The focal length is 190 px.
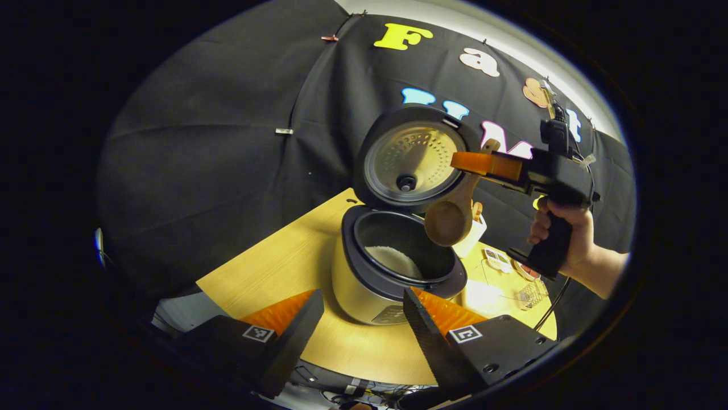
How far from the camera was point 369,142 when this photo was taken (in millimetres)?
281

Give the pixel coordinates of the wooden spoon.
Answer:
[455,205]

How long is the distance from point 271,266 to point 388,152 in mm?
350

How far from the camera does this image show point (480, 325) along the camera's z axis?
0.061 metres

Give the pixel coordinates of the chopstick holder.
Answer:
(471,234)

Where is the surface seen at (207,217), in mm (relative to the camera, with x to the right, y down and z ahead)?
(-626, 41, 529)

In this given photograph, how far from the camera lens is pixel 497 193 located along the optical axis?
731mm

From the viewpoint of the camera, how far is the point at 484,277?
500 mm

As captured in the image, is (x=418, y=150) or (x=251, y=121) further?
(x=251, y=121)

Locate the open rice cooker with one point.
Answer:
(392, 267)

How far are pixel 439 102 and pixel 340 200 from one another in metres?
0.689

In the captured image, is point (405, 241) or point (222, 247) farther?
point (222, 247)

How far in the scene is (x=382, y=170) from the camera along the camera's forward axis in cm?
34.3

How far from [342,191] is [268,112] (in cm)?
56.5

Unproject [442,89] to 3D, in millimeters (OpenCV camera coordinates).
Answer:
(373, -640, 628)

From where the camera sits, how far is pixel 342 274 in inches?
10.05

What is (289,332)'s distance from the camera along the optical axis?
7.2cm

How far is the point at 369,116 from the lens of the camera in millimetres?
748

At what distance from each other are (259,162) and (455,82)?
1038 millimetres

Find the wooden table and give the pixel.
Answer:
(284, 267)

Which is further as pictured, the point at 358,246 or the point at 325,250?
the point at 325,250
